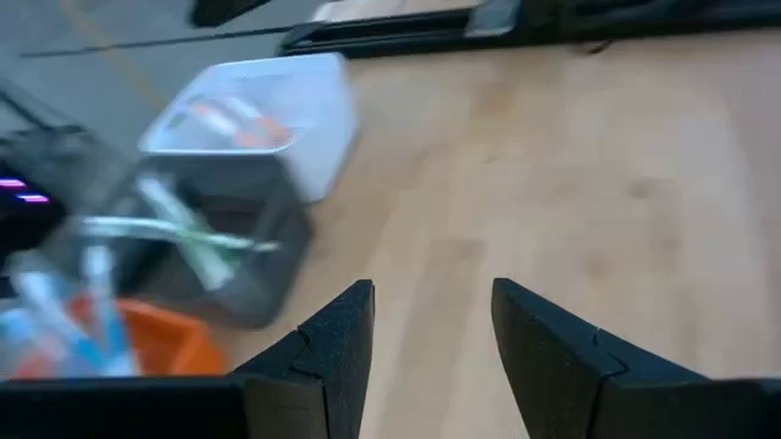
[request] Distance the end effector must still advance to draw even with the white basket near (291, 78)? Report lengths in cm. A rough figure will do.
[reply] Approx. 39 centimetres
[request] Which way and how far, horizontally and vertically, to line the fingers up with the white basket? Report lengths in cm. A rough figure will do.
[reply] 13 centimetres to the left, 6 centimetres up
